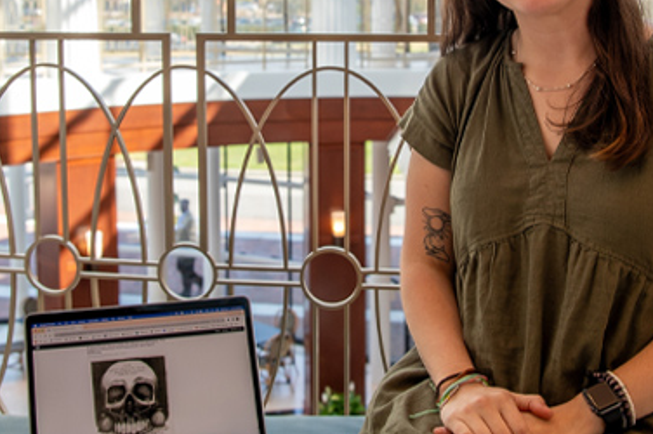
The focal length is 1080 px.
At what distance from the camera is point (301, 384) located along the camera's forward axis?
34.0ft

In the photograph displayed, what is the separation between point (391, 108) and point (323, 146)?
7.39m

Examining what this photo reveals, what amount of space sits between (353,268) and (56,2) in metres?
7.60

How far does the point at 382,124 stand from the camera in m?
9.77

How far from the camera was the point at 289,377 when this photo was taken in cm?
1037

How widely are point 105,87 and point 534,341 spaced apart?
313 inches

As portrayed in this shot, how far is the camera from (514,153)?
4.95ft

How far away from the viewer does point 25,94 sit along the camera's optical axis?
8.40m

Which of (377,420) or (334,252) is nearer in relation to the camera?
(377,420)

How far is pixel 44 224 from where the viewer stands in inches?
398

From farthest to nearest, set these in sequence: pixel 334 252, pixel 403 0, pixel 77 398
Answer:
pixel 403 0 > pixel 334 252 > pixel 77 398

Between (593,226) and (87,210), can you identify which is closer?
(593,226)

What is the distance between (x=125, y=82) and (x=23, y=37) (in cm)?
729

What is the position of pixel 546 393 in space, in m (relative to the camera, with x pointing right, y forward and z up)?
(0.29, 1.46, -0.24)

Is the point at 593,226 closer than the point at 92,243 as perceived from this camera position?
Yes

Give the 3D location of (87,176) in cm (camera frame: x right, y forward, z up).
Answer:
(-210, 951, 36)

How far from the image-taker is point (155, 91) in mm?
9018

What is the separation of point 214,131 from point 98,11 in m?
1.79

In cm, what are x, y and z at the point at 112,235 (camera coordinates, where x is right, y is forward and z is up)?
(-198, 1002, -16)

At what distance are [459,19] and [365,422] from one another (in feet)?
2.07

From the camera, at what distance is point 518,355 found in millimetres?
1491

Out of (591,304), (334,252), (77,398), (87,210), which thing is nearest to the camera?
(591,304)

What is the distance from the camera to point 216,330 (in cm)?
176
